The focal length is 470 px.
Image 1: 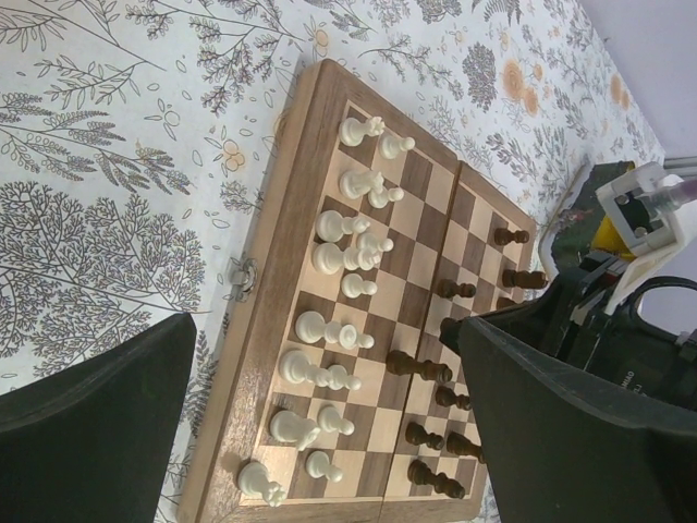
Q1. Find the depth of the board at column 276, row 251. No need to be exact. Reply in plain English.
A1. Estimated at 268 millimeters.

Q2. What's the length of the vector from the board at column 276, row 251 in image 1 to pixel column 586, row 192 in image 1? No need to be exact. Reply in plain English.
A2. ~441 millimeters

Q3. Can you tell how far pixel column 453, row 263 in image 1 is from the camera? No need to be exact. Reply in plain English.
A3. 380 millimeters, roughly.

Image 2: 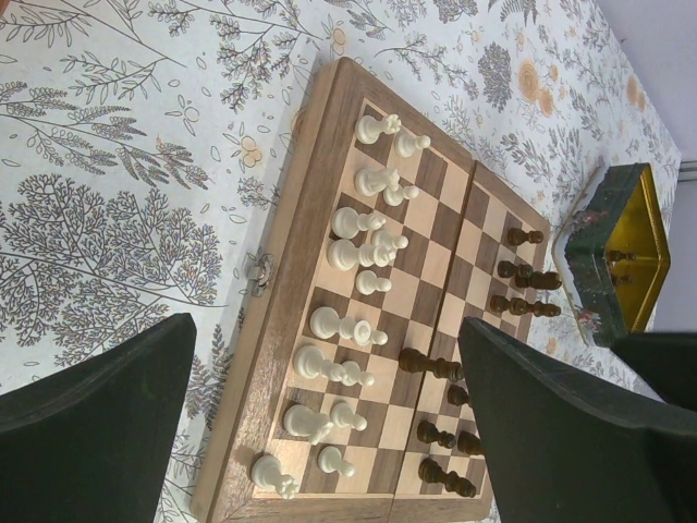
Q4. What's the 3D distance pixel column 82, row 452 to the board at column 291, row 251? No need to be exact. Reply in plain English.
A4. Somewhere around 194 millimeters.

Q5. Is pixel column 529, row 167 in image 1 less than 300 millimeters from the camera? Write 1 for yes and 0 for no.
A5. 0

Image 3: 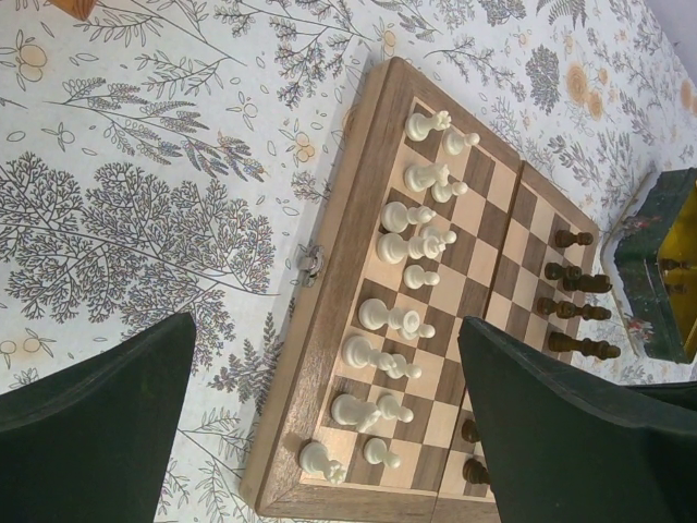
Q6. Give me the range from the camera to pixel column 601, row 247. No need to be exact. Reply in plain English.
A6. Somewhere near 522 millimeters.

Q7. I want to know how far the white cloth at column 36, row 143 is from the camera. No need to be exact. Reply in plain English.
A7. Roughly 206 millimeters.

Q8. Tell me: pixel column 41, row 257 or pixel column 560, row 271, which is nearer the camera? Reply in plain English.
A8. I'd say pixel column 41, row 257.

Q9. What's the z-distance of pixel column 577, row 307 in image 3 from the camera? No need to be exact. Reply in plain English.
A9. Estimated at 415 millimeters.

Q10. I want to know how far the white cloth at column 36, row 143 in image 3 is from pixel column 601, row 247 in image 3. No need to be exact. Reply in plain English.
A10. Around 527 millimeters.

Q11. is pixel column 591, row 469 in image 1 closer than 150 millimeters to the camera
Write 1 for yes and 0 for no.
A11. 1

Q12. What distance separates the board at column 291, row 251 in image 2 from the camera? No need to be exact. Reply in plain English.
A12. Roughly 271 millimeters.

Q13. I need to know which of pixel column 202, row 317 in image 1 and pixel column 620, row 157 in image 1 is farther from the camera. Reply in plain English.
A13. Pixel column 620, row 157 in image 1 is the more distant one.

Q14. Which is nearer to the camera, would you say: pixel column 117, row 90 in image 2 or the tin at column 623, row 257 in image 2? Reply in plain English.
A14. That would be pixel column 117, row 90 in image 2.

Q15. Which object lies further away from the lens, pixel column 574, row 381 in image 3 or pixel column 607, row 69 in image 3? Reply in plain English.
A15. I'd go with pixel column 607, row 69 in image 3.

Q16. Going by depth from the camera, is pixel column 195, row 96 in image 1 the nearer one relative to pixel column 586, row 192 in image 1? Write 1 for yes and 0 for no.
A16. 1

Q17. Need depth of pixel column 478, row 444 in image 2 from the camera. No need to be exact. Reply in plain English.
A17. 391 millimeters or so.

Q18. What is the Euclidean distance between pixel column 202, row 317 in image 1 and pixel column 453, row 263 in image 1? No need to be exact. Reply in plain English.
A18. Just about 206 millimeters.

